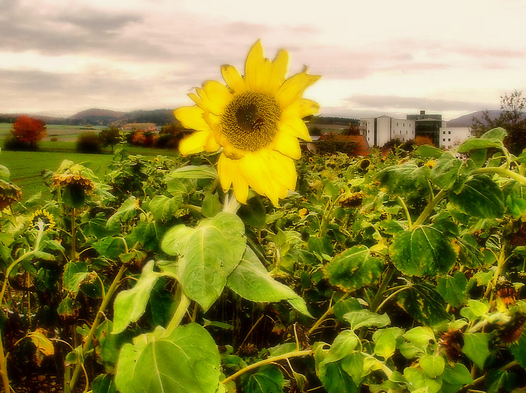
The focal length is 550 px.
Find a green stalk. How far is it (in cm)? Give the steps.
Location: (267, 362)
Opposite edges: (222, 381), (310, 349)
Apparent size = √((310 − 222)² + (381 − 349)²) = 94 px
Physical size ≈ 13.8 cm
Depth = focal length × physical size / apparent size = 550 × 13.8 / 94 = 80.7 cm
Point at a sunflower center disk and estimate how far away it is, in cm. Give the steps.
Location: (251, 120)
Opposite edges: (231, 143), (271, 97)
Apparent size = √((271 − 231)² + (143 − 97)²) = 61 px
Physical size ≈ 8.5 cm
Depth = focal length × physical size / apparent size = 550 × 8.5 / 61 = 76.6 cm
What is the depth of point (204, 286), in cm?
59.4
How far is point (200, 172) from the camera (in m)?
0.717
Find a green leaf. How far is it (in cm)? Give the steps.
Location: (211, 257)
Opposite edges: (192, 299), (230, 213)
Apparent size = √((230 − 192)² + (299 − 213)²) = 94 px
Physical size ≈ 10.3 cm
Depth = focal length × physical size / apparent size = 550 × 10.3 / 94 = 60.3 cm
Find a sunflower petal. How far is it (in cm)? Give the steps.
Location: (255, 67)
Opposite edges: (254, 90), (258, 40)
Apparent size = √((258 − 254)² + (90 − 40)²) = 50 px
Physical size ≈ 6.8 cm
Depth = focal length × physical size / apparent size = 550 × 6.8 / 50 = 74.8 cm
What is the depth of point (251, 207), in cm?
74.1
